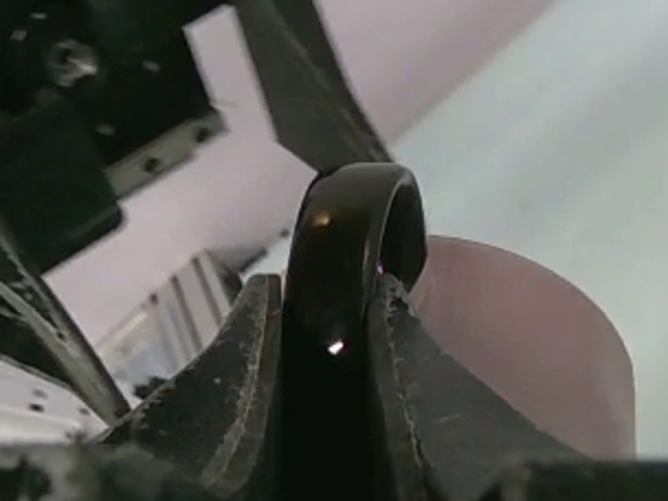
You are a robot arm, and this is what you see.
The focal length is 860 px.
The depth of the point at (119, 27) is 0.242 metres.
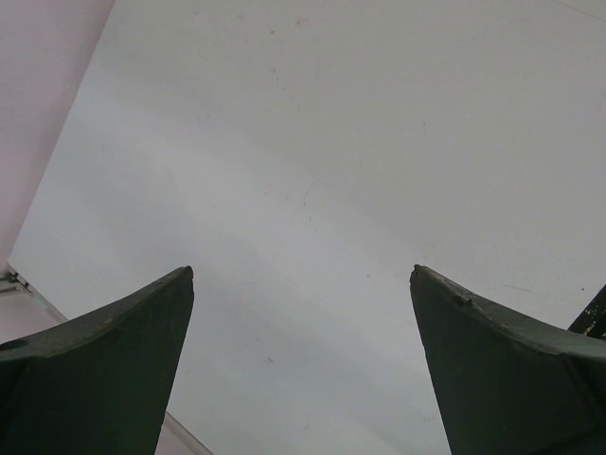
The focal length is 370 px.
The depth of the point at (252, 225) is 0.471 metres.
